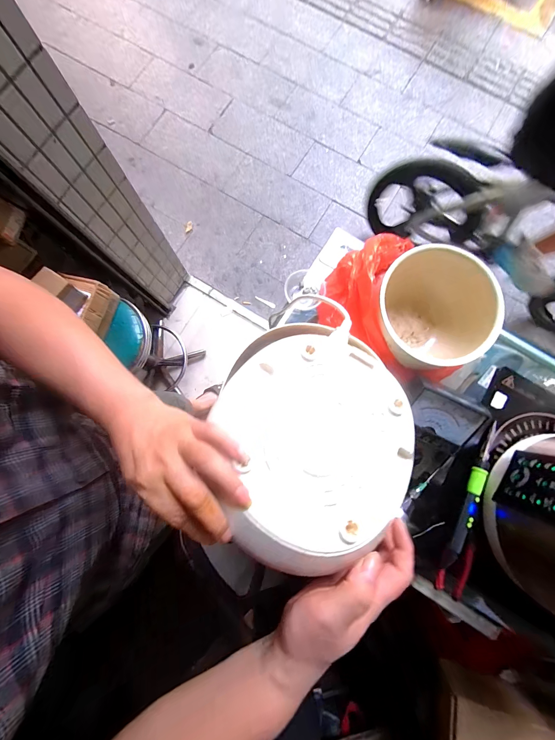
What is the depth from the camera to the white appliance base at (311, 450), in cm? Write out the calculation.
Edges: (311, 324), (311, 577)
Physical size across the view ≈ 27.6 cm
Size in the image = 577 − 324 = 253 px
Focal length ≈ 280 px
Distance from the camera = focal length × physical size / size in the image = 280 × 27.6 / 253 = 30.5 cm
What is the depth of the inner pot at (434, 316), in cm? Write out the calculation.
Edges: (439, 243), (439, 370)
Physical size across the view ≈ 22.6 cm
Size in the image = 370 − 243 = 127 px
Distance from the camera = focal length × physical size / size in the image = 280 × 22.6 / 127 = 49.8 cm
